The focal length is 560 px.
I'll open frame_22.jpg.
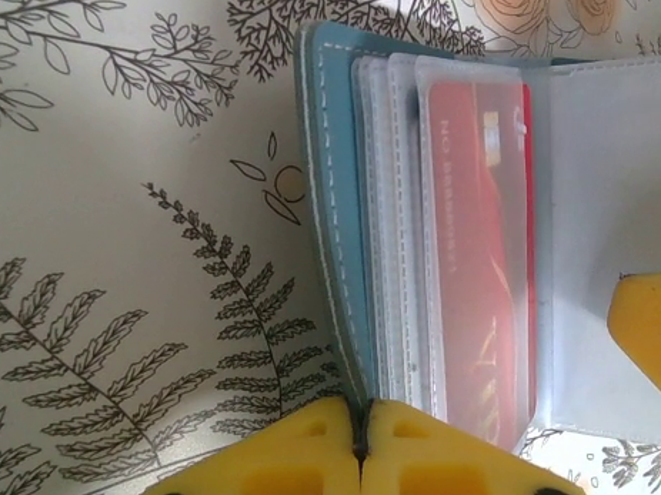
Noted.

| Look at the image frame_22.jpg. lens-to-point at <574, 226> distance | 5 inches |
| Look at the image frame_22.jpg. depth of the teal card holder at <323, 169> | 3 inches |
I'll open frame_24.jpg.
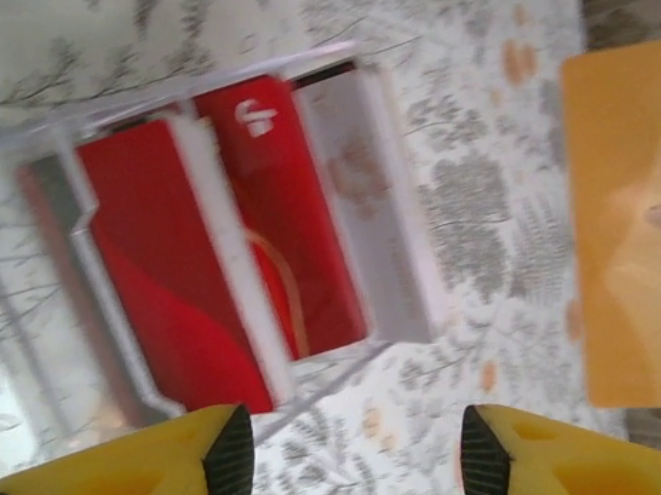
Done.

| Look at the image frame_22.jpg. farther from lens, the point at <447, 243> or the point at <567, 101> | the point at <567, 101> |
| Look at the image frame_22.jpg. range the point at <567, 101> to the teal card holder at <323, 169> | 3 inches |
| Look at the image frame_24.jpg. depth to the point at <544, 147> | 19 inches |
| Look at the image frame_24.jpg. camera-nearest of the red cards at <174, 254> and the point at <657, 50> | the point at <657, 50> |
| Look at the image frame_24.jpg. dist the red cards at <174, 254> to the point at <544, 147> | 17 inches |
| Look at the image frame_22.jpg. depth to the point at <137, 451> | 4 inches |
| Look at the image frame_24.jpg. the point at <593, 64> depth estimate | 5 inches |
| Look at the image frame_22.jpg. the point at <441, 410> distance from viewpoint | 4 inches |
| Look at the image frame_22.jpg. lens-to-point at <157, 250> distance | 4 inches |
